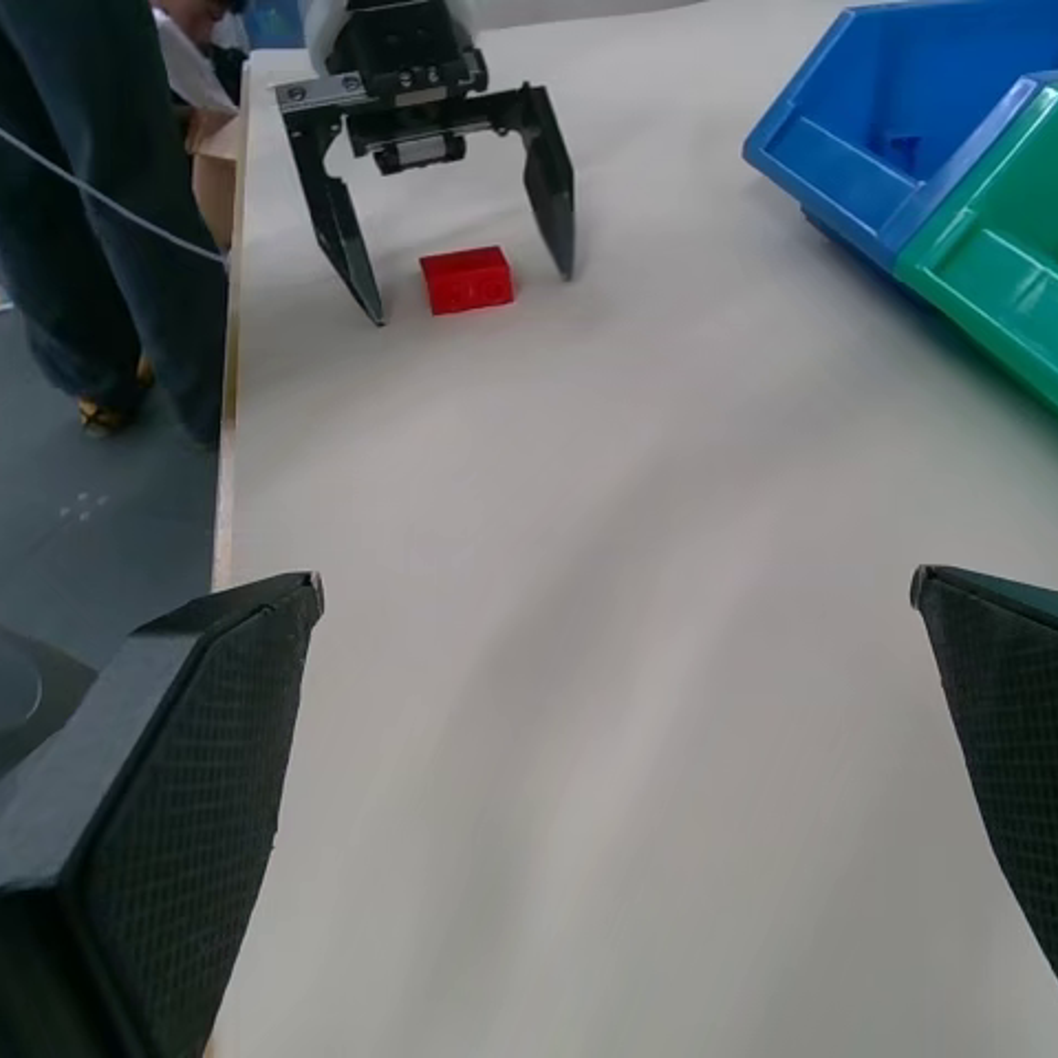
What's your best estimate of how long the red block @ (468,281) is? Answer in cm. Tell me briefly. Measured along its longest side, the red block @ (468,281) is about 3 cm.
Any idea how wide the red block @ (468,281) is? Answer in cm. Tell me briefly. The red block @ (468,281) has a width of 2 cm.
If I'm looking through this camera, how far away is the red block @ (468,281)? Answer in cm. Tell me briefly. The camera sees the red block @ (468,281) at a depth of 34 cm.
